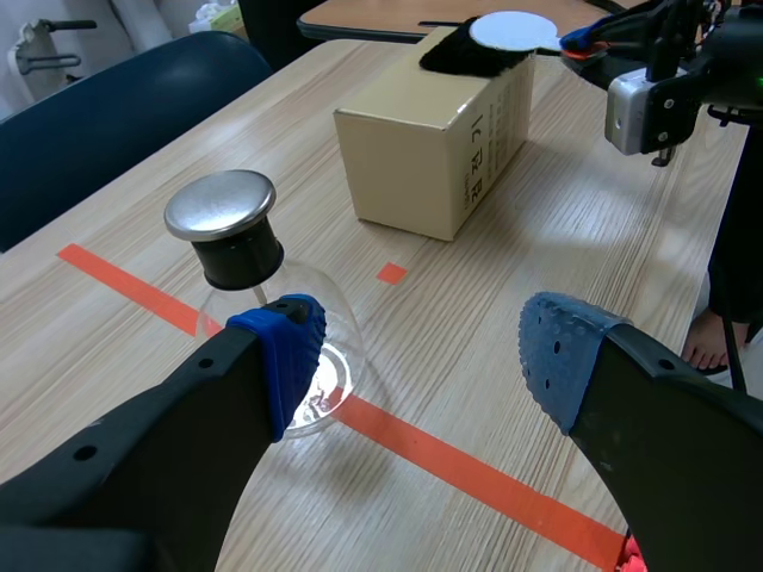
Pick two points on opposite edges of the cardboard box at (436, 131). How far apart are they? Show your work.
True span ≈ 13.5 cm
Opposite edges: (370, 84), (497, 175)
Span in the image = sqrt((497 - 370)^2 + (175 - 84)^2) = 156 px
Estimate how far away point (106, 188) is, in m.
0.52
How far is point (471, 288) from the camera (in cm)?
35.0
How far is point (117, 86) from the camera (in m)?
0.58
